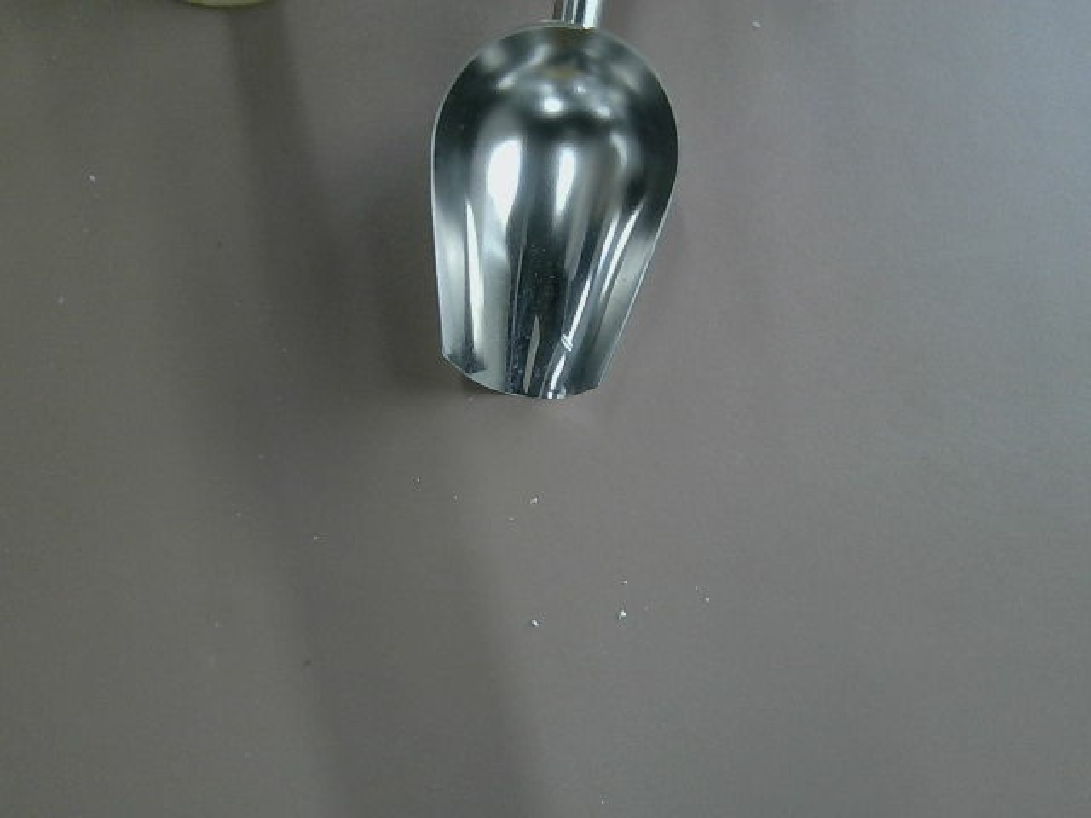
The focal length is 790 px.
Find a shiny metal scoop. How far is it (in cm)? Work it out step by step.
Location: (554, 144)
Edge pixels: (433, 199), (669, 199)
Span in the image = 669 − 433 = 236 px
Real span ≈ 9.4 cm
Depth = focal length × real span ÷ span in the image = 790 × 9.4 ÷ 236 = 31.5 cm
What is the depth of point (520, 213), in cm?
32.5
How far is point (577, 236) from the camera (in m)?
0.327
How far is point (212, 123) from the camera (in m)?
0.351
